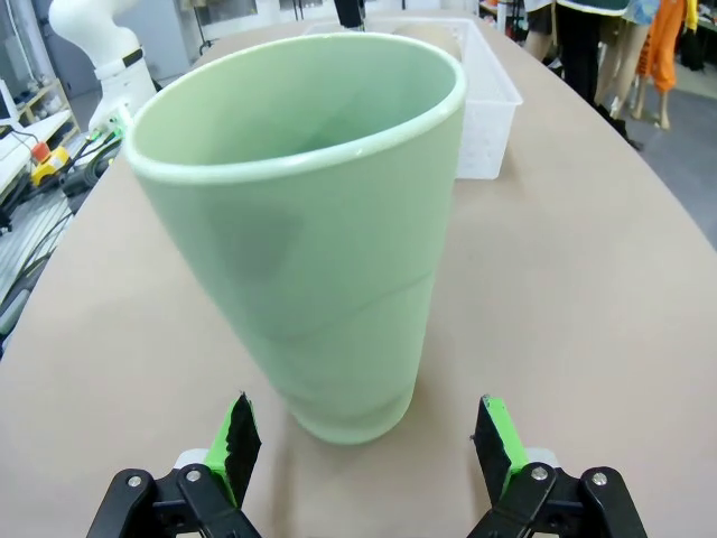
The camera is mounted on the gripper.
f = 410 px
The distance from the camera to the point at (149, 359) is 9.1 inches.
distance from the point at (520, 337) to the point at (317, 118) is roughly 6.4 inches
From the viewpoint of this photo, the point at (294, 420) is 7.8 inches away.
